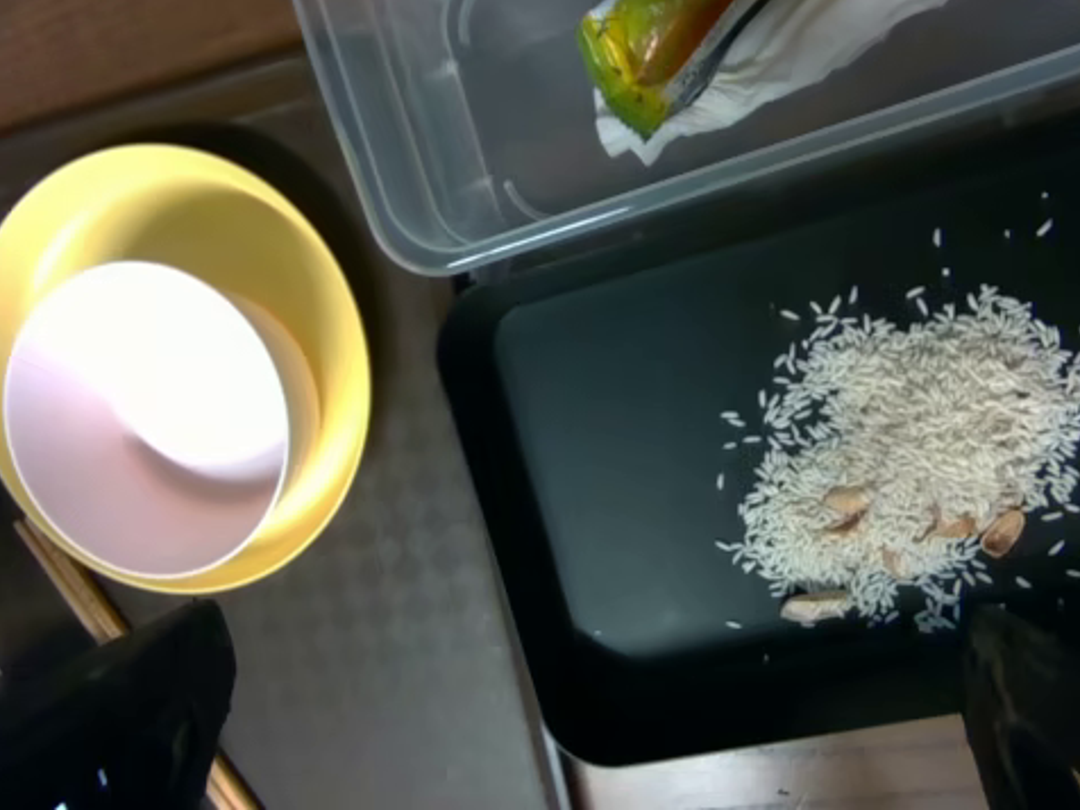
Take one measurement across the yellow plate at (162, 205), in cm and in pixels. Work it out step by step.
Real span ≈ 18.7 cm
Opposite edges: (78, 160), (256, 577)
Span in pixels = √((256 − 78)² + (577 − 160)²) = 453 px
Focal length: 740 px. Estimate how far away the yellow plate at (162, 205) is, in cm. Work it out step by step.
Depth = focal length × real span / span in pixels = 740 × 18.7 / 453 = 30.5 cm
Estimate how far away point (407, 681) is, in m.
0.325
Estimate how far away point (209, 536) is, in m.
0.300
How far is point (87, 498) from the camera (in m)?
0.296
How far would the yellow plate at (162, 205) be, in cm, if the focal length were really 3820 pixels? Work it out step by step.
Depth = focal length × real span / span in pixels = 3820 × 18.7 / 453 = 157.7 cm
